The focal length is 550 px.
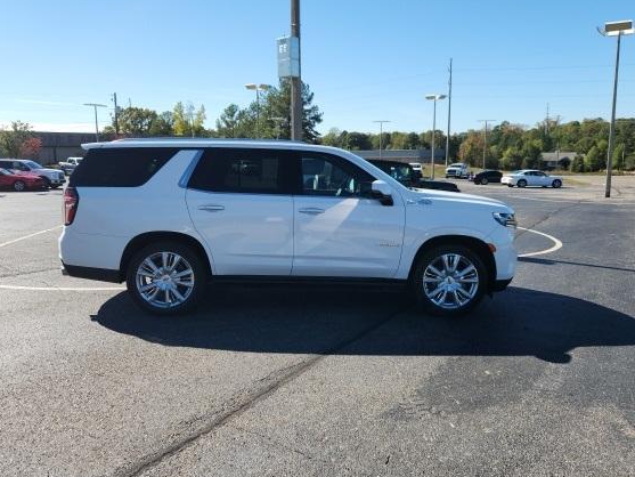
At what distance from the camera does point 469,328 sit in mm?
5524

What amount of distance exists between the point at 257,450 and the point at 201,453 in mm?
317

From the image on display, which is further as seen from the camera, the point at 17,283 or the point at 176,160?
the point at 17,283

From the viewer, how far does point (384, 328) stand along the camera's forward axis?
17.9 feet

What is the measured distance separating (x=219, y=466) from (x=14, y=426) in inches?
55.3

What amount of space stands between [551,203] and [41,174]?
2700 centimetres

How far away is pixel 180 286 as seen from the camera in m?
5.70

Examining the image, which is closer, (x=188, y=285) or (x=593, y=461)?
(x=593, y=461)

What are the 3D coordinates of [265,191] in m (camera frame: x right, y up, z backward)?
(-0.54, 0.49, -5.60)

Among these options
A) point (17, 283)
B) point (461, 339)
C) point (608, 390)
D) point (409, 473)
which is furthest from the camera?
point (17, 283)

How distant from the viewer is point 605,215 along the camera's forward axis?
1899 cm

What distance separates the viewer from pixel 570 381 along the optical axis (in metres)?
4.24

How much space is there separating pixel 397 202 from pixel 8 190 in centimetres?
3075

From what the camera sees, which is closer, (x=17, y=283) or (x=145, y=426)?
(x=145, y=426)

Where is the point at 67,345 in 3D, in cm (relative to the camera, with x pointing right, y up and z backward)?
(-223, -95, -486)

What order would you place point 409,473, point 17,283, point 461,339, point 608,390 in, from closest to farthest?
point 409,473, point 608,390, point 461,339, point 17,283

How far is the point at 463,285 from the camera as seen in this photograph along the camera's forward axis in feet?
19.1

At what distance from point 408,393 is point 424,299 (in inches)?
74.9

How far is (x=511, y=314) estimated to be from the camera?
19.9ft

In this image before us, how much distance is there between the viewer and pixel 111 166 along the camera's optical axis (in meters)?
5.64

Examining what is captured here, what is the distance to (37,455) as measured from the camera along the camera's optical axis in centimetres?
306

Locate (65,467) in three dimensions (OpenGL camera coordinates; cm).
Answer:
(-137, -124, -296)

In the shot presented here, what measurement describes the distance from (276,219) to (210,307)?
4.52 ft
